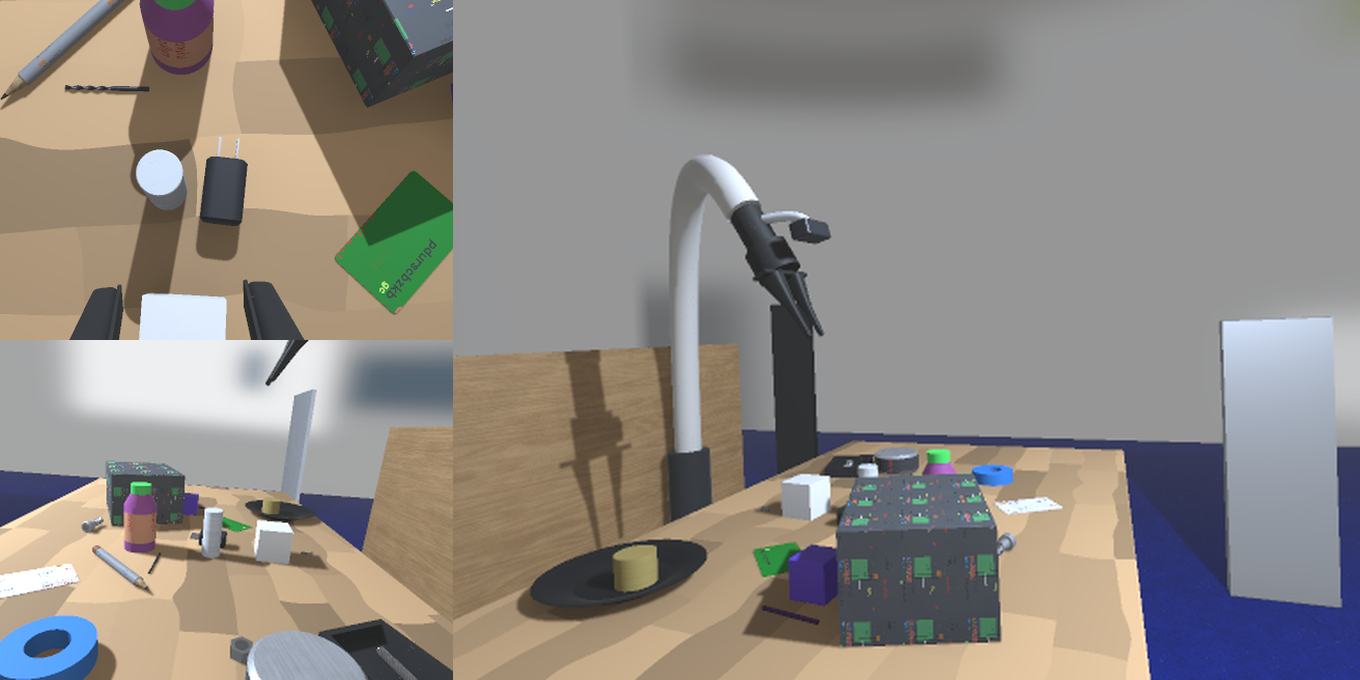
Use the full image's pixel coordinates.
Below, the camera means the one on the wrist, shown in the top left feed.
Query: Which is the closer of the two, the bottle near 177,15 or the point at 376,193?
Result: The bottle near 177,15
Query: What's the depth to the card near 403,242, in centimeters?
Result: 39.6 centimeters
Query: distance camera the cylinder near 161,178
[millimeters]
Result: 325 millimeters
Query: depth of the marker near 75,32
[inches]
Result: 15.9 inches
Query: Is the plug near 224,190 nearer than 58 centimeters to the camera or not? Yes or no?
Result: Yes
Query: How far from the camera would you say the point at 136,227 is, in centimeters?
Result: 39.2 centimeters
